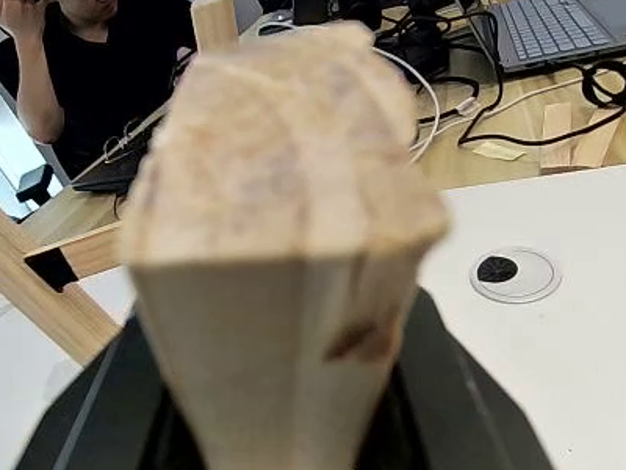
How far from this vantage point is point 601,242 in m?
0.354

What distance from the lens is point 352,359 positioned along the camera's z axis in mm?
61

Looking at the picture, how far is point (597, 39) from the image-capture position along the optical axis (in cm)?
63.1

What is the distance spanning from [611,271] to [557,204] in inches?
3.38

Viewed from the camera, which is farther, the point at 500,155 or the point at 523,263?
the point at 500,155

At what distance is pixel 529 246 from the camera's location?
0.370 meters

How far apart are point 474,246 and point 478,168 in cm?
13.9

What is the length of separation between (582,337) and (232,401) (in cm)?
29.4

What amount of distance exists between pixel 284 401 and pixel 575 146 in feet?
1.584

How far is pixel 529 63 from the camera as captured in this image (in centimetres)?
63.5

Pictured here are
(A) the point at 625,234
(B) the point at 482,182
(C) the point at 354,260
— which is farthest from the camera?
(B) the point at 482,182

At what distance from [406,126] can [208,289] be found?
0.033m

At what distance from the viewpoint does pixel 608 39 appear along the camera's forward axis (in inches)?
24.47

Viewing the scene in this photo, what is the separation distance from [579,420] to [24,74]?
1279mm

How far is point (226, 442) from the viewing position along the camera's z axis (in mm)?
67

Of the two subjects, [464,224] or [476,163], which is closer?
[464,224]

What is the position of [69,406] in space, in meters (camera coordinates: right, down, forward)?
(-0.033, 0.023, 0.062)

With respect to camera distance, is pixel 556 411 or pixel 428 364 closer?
pixel 428 364

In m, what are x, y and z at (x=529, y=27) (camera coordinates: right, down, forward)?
(0.321, -0.309, 0.734)

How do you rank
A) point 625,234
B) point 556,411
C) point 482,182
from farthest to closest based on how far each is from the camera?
point 482,182, point 625,234, point 556,411

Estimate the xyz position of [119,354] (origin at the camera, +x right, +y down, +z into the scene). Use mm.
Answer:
(-28, 18, 68)

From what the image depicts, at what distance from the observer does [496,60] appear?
65.3 centimetres

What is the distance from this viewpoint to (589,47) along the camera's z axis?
24.35 inches
